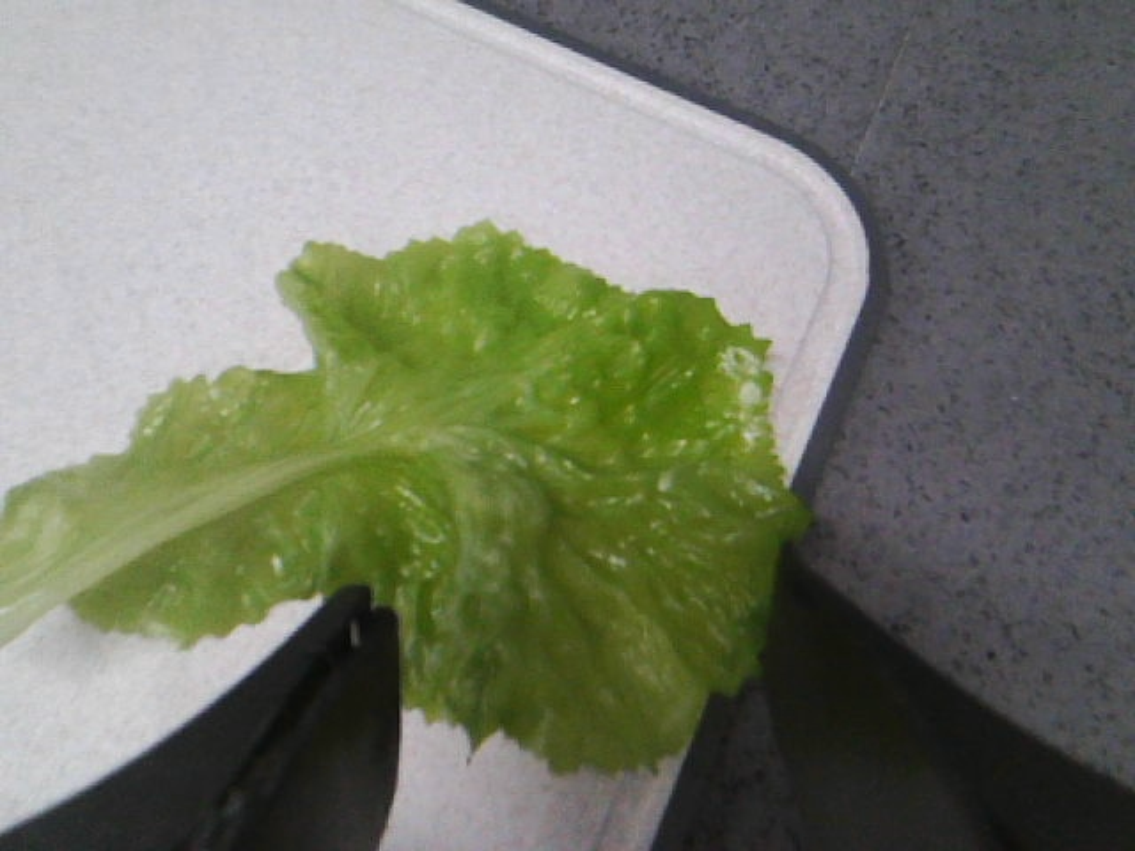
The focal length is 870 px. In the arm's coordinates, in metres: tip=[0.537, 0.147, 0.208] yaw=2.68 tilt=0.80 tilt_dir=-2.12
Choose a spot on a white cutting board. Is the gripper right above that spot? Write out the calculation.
White cutting board: at (187, 140)
Where the gripper would land: (561, 695)
Gap right in the image ≈ -0.094 m
Gap up in the image ≈ 0.139 m
Image right, in the arm's axes = (cos(yaw), sin(yaw)) = (cos(2.68), sin(2.68)) = (-0.895, 0.445)
Image up, in the arm's axes = (-sin(yaw), cos(yaw)) = (-0.445, -0.895)
Move = gap right * image right + gap up * image up = -0.094 * (-0.895, 0.445) + 0.139 * (-0.445, -0.895) = (0.022, -0.166) m
Target = tip + move = (0.537, 0.147) + (0.022, -0.166) = (0.559, -0.019) m
Length of the move = sqrt(0.022^2 + (-0.166)^2) = 0.167 m
Lined up (within 0.02 m)? 0.167 >= 0.02, so no
